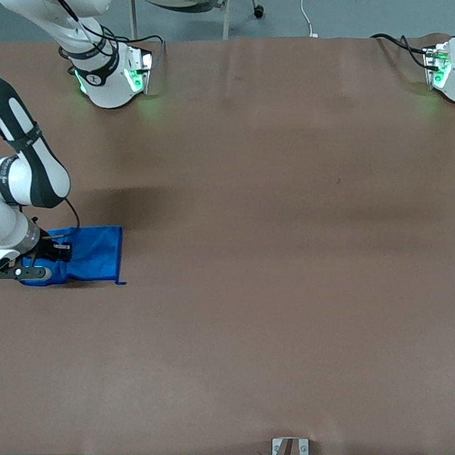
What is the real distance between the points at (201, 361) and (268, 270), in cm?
27.7
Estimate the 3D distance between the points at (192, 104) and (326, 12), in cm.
159.9
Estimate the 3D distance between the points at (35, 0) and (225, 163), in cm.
56.6
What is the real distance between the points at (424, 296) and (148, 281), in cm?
70.8
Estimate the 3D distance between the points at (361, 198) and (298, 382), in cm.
51.4
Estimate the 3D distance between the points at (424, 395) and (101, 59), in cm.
118.4
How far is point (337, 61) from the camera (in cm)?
133.5
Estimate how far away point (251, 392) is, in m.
1.011
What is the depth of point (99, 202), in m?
1.199
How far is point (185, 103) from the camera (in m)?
1.307
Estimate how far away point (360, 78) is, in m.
1.325
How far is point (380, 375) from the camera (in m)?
1.018
